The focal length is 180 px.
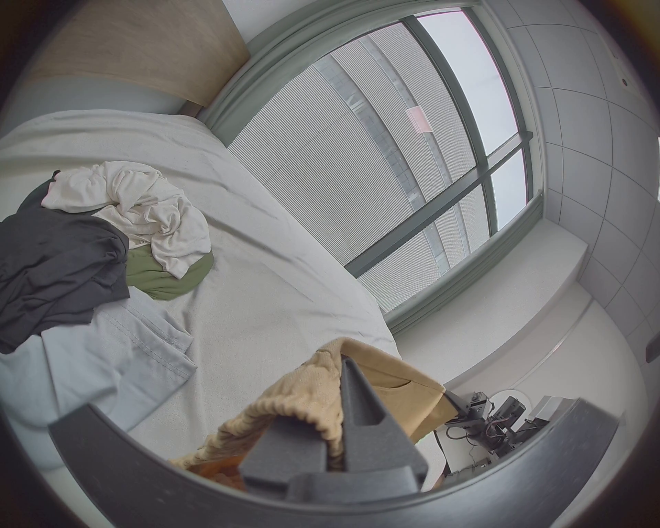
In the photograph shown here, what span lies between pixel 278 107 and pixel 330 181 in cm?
59.3

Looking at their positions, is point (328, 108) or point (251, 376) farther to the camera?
point (328, 108)

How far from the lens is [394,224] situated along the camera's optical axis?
1470 mm

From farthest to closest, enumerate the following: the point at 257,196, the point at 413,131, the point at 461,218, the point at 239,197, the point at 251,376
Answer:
the point at 461,218
the point at 413,131
the point at 257,196
the point at 239,197
the point at 251,376

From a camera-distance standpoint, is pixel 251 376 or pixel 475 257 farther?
pixel 475 257

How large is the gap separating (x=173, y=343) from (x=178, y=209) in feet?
0.782

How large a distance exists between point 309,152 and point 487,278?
7.447 ft

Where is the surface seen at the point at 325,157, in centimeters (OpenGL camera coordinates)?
(-2.5, 70.8, -107.7)

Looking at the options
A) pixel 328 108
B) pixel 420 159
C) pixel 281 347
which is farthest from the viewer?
pixel 420 159

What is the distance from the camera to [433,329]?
1.779 m

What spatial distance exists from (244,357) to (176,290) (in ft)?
0.550

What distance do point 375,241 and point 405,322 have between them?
1027 mm

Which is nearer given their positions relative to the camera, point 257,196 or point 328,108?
point 257,196

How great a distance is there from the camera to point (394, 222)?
1460mm

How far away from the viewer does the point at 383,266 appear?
156.8 cm

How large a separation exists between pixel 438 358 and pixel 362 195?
1.799 meters

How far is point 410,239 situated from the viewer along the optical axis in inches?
57.16

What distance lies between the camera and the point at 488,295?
1.573 m

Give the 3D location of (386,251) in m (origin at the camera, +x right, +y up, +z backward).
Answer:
(0.486, 0.105, -1.458)

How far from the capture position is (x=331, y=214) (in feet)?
4.292

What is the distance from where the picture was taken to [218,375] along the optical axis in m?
0.219

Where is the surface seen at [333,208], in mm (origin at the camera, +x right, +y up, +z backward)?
(31, 413, -1286)

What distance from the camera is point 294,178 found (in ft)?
3.646
